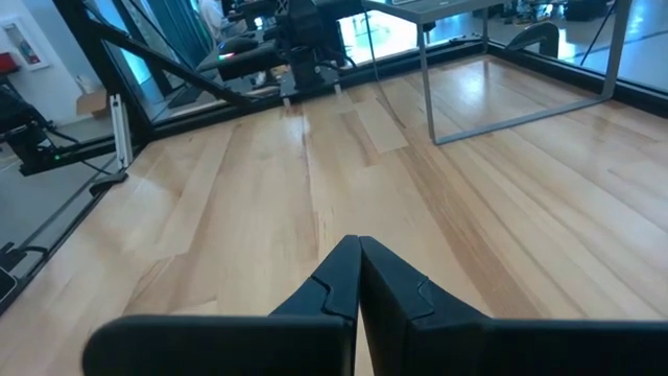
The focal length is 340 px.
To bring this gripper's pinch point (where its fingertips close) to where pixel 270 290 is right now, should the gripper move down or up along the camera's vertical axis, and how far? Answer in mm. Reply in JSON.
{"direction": "down", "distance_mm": 67}

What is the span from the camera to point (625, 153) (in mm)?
325

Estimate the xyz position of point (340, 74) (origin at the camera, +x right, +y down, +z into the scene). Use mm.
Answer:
(21, -240, 704)

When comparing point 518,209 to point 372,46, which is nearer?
point 518,209

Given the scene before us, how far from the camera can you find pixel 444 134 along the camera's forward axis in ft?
1.444

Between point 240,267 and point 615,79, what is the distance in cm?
48.3

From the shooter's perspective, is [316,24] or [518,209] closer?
[518,209]

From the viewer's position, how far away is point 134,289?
0.328 meters

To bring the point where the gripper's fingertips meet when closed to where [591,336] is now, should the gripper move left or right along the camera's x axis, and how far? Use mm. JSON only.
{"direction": "right", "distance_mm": 16}

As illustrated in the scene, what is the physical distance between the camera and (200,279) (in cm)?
31.8

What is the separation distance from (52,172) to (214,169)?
44.2 cm

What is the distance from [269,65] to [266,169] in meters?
0.648

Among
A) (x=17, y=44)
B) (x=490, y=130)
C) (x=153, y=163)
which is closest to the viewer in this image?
(x=490, y=130)

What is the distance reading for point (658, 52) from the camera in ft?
8.201

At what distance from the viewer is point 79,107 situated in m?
3.710

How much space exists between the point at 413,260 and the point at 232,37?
41.08 inches

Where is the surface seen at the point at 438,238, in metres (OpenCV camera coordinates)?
(0.093, 0.042, 0.291)

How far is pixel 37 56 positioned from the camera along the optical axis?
3.451 meters

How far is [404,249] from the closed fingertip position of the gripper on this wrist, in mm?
190

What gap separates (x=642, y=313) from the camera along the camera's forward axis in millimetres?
200

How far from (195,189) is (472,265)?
374 mm

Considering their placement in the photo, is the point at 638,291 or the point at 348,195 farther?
the point at 348,195

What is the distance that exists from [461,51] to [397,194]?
0.476 m

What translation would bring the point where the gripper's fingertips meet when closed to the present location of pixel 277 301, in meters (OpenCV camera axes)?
(-0.054, 0.072, 0.165)

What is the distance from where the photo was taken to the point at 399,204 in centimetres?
34.3

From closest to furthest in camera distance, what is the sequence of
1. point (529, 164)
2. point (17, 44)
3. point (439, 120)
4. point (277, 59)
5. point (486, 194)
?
point (486, 194)
point (529, 164)
point (439, 120)
point (277, 59)
point (17, 44)

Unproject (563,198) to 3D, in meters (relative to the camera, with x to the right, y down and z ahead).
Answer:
(0.204, 0.008, 0.295)
